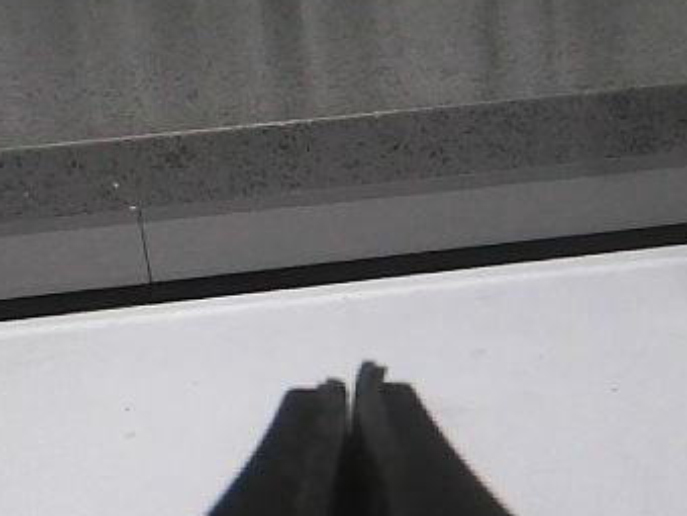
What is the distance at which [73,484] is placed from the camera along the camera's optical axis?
41.0 centimetres

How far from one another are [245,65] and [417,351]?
223 mm

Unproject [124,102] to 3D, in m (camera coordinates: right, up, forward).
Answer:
(-0.122, 0.087, 0.549)

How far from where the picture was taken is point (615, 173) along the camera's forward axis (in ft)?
1.745

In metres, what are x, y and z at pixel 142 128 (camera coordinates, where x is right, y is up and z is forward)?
(-0.103, 0.066, 0.504)

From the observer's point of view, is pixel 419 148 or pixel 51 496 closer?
pixel 51 496

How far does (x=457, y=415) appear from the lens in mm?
432

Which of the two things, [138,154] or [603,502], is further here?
[138,154]

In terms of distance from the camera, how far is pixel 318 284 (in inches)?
21.74

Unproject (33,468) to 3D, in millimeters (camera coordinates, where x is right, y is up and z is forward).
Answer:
(-130, -88, 422)

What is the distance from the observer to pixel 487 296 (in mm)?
519

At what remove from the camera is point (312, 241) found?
0.542 meters

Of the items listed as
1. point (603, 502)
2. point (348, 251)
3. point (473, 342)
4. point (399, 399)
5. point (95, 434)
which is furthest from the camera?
point (348, 251)

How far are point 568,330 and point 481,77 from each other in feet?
0.491

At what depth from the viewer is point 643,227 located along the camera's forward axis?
556 mm

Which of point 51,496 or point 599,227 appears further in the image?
point 599,227

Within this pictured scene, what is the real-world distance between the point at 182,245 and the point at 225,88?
3.73 inches

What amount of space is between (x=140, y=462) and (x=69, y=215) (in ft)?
0.498

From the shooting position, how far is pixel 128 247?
53.3cm

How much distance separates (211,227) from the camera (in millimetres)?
531

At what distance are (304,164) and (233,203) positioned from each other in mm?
44

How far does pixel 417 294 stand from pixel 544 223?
8.5cm

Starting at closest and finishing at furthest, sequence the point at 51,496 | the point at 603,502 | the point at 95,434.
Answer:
the point at 603,502, the point at 51,496, the point at 95,434
